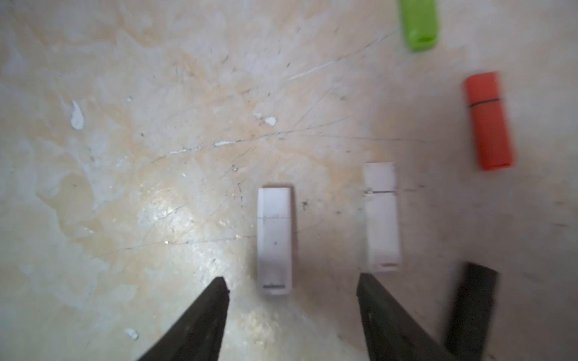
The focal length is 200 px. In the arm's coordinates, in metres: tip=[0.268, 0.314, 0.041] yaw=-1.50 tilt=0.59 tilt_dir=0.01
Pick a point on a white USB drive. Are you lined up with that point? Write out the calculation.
White USB drive: pixel (275, 241)
Spot straight below the gripper: (290, 274)
Gap right in the picture: about -0.009 m
Gap up in the picture: about 0.019 m
Picture right, in the arm's axes = (cos(yaw), sin(yaw)) = (cos(-1.50), sin(-1.50)) = (0.071, -0.997)
Picture up, in the arm's axes = (-sin(yaw), cos(yaw)) = (0.997, 0.071)
Move = gap right * picture right + gap up * picture up = -0.009 * (0.071, -0.997) + 0.019 * (0.997, 0.071) = (0.018, 0.010) m
Goal = tip + move = (0.268, 0.314) + (0.018, 0.010) = (0.286, 0.324) m
Distance to move = sqrt(0.018^2 + 0.010^2) = 0.021 m
Lined up (within 0.02 m)? 0.021 >= 0.02, so no
